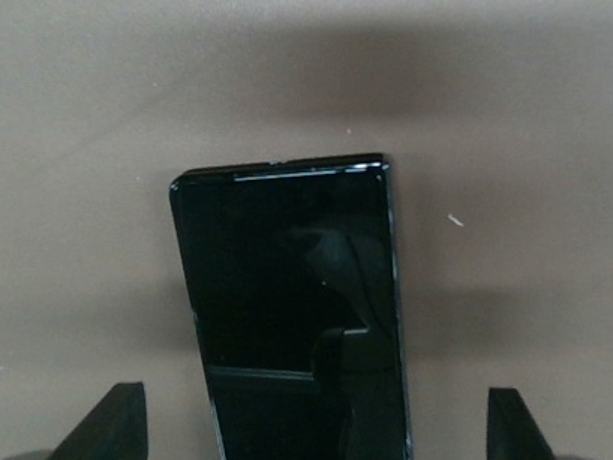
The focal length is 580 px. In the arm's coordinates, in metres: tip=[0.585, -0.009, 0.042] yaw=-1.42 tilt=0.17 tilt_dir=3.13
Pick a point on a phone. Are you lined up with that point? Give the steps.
Phone: at (297, 337)
Where the gripper would land: (330, 335)
Error right in the image ≈ -0.011 m
Error up in the image ≈ -0.001 m
Image right, in the arm's axes = (cos(yaw), sin(yaw)) = (cos(-1.42), sin(-1.42)) = (0.150, -0.989)
Image up, in the arm's axes = (-sin(yaw), cos(yaw)) = (0.989, 0.150)
Move = error right · image right + error up · image up = -0.011 · (0.150, -0.989) + (-0.001) · (0.989, 0.150) = (-0.003, 0.011) m
Target = tip + move = (0.585, -0.009) + (-0.003, 0.011) = (0.582, 0.002) m
Distance to move = √((-0.003)² + 0.011²) = 0.011 m
Lined up (within 0.02 m)? 0.011 < 0.02, so yes
